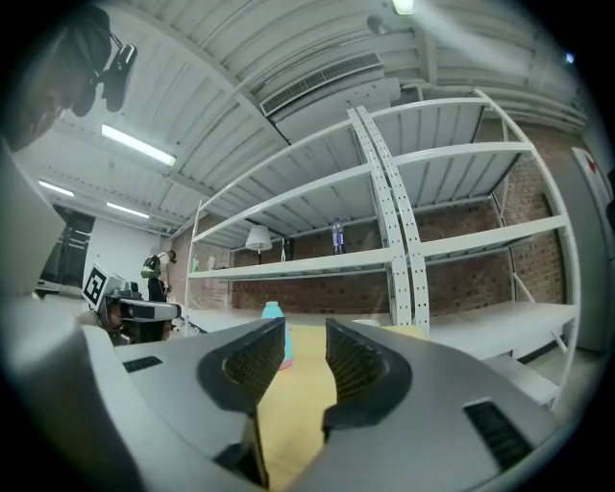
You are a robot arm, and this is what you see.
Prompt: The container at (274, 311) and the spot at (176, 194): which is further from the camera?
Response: The spot at (176, 194).

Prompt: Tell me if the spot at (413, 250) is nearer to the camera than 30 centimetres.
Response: Nope.

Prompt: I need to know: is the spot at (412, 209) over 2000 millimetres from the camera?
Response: Nope.

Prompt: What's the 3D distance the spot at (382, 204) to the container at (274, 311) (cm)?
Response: 55.6 centimetres.

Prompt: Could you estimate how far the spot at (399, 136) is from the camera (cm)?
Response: 78.3 centimetres.

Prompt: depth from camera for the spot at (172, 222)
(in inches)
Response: 133.1 inches.

